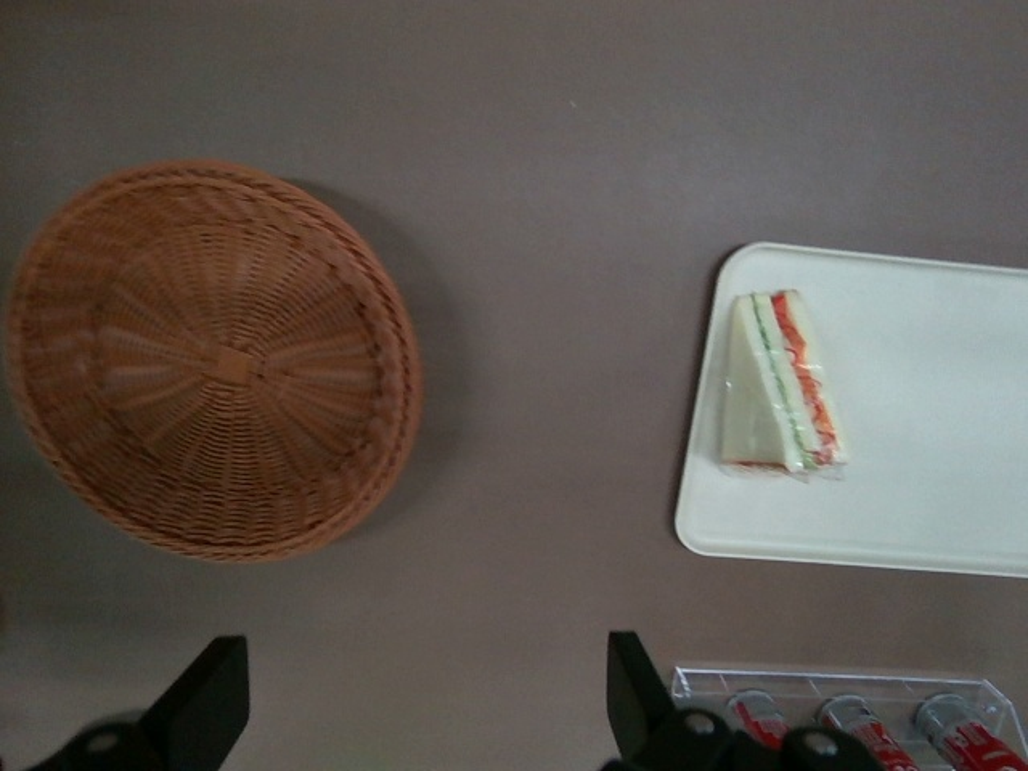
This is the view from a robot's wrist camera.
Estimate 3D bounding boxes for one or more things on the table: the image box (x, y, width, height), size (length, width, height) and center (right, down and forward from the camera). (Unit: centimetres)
1. brown wicker basket: [8, 161, 414, 401], [28.2, 27.9, 5.8], [-21.1, -1.2, 46.8] cm

